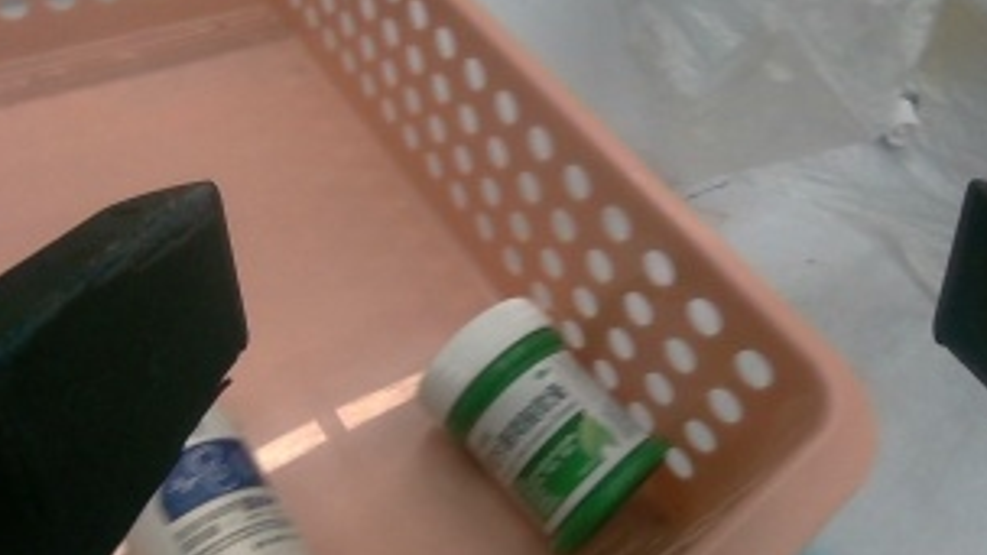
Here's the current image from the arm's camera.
Prompt: If I nudge the bottle near (215, 527) away from the green-lidded jar, which way does it travel in the photo, left or right?
Response: left

Prompt: Pushing the green-lidded jar over toward the bottle near (215, 527): right or left, camera view?
Response: left

